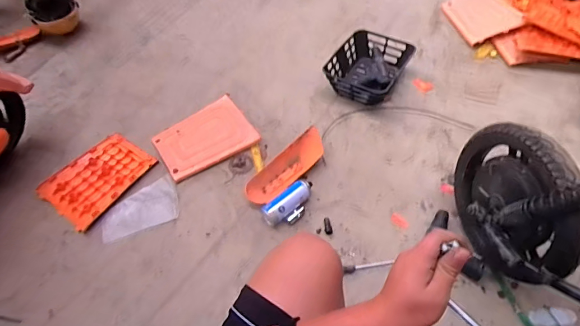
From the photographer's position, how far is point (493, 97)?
1521 mm

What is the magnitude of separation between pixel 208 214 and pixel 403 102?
33.83 inches

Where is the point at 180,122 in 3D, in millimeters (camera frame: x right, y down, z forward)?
(-412, -153, 1420)

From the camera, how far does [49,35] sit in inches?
63.53

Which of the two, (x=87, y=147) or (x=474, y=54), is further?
(x=474, y=54)

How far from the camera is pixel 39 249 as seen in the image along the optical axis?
1106 millimetres

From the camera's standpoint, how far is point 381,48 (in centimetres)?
163.5

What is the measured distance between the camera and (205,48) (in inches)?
70.16

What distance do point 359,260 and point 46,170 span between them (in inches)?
42.24

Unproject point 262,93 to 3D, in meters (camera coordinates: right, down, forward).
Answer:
(-0.115, -0.287, 1.562)

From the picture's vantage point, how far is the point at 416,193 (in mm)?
1244

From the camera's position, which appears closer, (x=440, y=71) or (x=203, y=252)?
(x=203, y=252)

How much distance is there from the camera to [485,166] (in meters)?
1.00

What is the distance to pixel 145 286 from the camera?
1.09 metres

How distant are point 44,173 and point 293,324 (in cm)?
117.8

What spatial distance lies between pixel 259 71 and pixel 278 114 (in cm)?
29.4

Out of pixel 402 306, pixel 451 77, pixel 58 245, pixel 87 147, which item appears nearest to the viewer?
pixel 402 306

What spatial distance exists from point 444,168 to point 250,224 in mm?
687

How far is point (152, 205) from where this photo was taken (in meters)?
1.21

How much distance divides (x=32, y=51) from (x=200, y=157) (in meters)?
0.88

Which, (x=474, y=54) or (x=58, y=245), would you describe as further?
(x=474, y=54)

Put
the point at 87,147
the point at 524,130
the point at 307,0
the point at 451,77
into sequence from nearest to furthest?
1. the point at 524,130
2. the point at 87,147
3. the point at 451,77
4. the point at 307,0

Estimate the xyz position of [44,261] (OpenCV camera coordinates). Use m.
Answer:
(-0.709, 0.286, 1.091)
